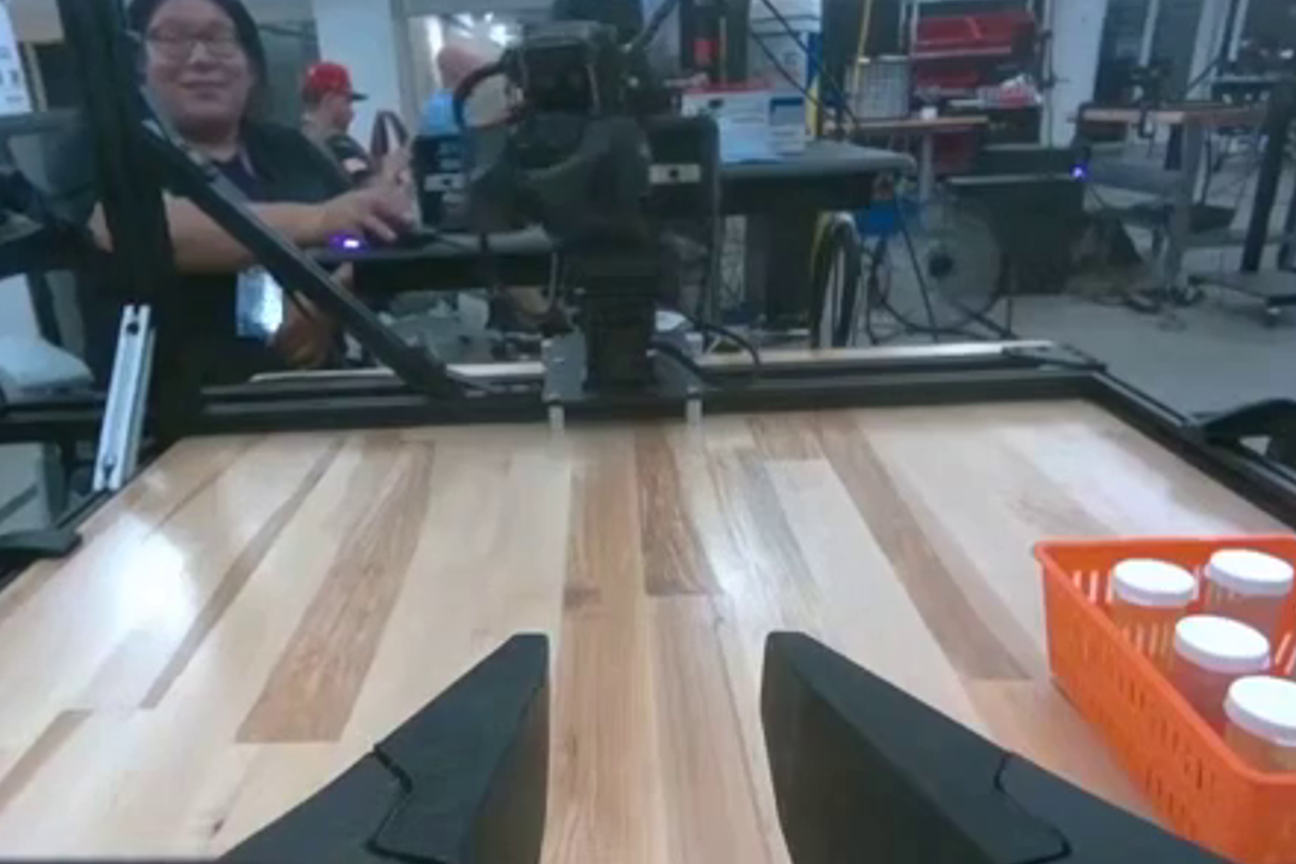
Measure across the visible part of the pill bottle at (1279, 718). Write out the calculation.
Real span ≈ 2.8 cm
Edge pixels: (1279, 680), (1279, 771)
Span in pixels = 771 − 680 = 91 px
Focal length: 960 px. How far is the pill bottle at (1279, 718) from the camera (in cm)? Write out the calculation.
Depth = focal length × real span / span in pixels = 960 × 2.8 / 91 = 29.5 cm
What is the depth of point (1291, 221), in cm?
357.4
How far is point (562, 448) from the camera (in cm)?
70.9
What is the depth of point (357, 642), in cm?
46.7
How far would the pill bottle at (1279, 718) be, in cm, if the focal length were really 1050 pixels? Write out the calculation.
Depth = focal length × real span / span in pixels = 1050 × 2.8 / 91 = 32.3 cm
